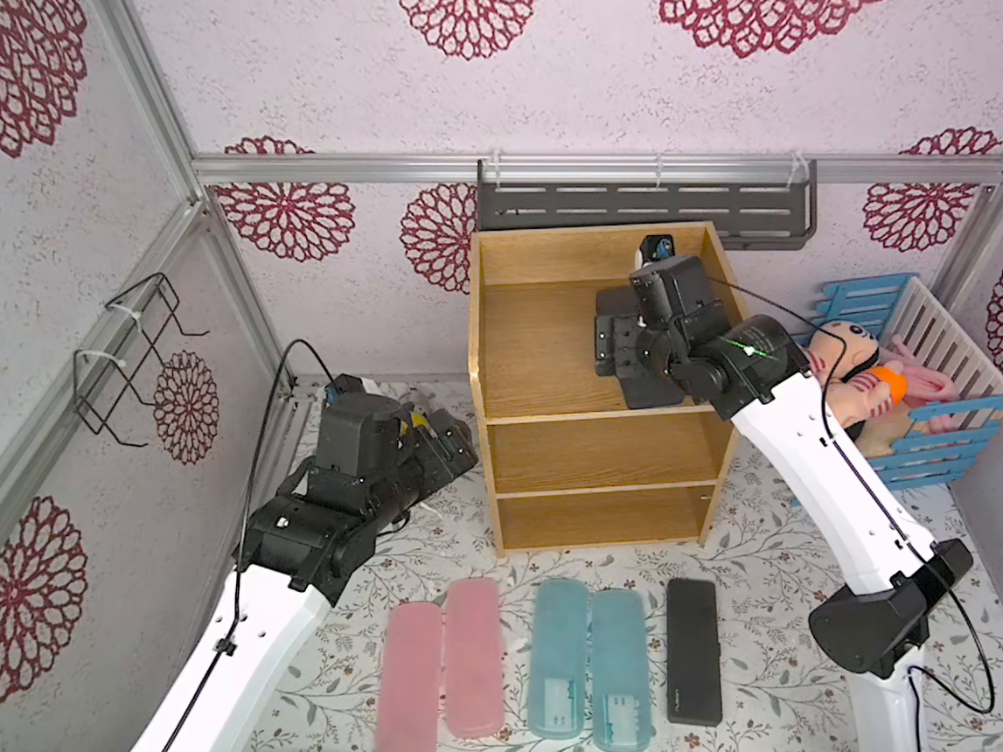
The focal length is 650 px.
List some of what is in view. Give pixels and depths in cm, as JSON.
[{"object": "pink plush toy", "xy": [924, 385], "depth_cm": 104.7}]
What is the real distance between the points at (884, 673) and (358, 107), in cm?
92.7
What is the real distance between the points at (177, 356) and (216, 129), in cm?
32.6
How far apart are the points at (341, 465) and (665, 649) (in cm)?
56.3
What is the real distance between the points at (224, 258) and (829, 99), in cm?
93.5
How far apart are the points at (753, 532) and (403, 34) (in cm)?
85.8
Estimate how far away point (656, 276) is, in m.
0.573
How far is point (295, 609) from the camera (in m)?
0.455
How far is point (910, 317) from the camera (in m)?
1.120
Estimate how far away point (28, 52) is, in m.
0.683
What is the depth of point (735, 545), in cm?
101.5
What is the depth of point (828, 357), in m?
1.094
